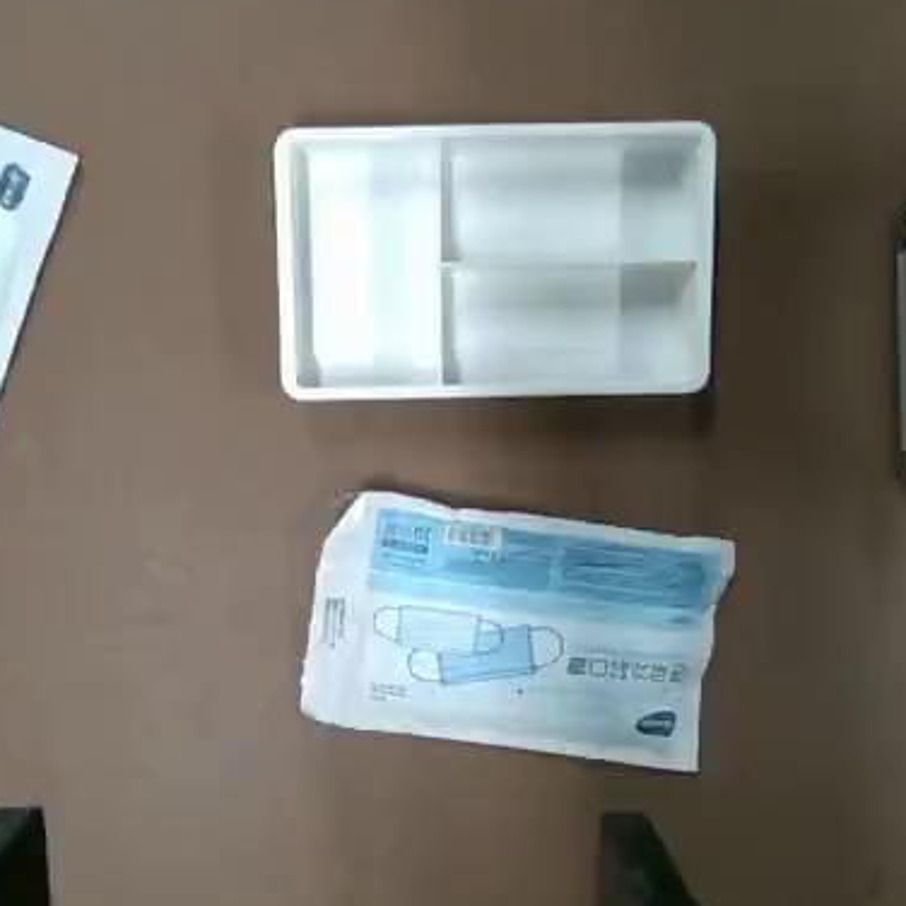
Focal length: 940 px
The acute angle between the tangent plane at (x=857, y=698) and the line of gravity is 90 degrees.
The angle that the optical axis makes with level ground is 84 degrees.
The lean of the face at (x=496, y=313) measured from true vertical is 90 degrees.
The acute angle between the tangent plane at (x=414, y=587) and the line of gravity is 88 degrees.
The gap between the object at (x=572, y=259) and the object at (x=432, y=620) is 2.1 in.
